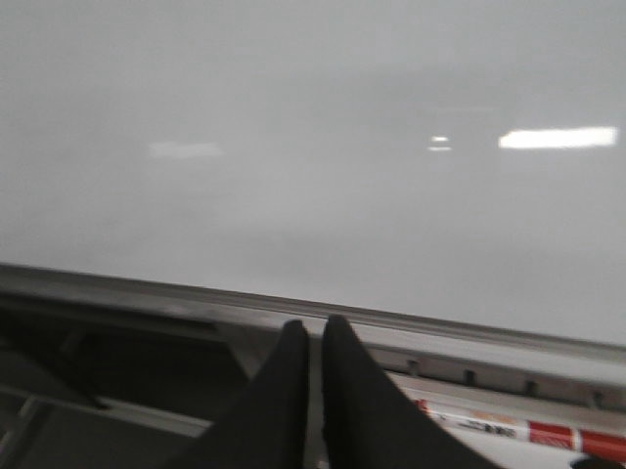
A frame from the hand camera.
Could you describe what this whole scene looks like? A large, pale, slightly glossy surface fills most of the view, with a few bright reflections on it and a metallic-looking edge along its bottom. Below that edge are dark gripper-like fingers and a red-and-white stick-shaped object, and the picture is rather blurry.
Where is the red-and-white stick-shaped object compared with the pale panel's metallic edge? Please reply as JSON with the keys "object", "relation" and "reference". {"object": "red-and-white stick-shaped object", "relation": "under", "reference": "metallic edge of the pale panel"}
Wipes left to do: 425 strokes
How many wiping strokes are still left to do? 425 strokes
How far must the fingertips go to be at the board at pixel (314, 147), in inches? Answer in JSON. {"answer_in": 5.6}
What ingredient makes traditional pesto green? Fresh basil
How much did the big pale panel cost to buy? Can't tell from the photo.
displacement to the red-and-white marker at pixel (528, 431), fingertip origin, gripper axes
Answer in inches. Answer in JSON. Use signs: + is left and up and forward. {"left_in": -6.1, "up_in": -7.6, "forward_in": 6.9}
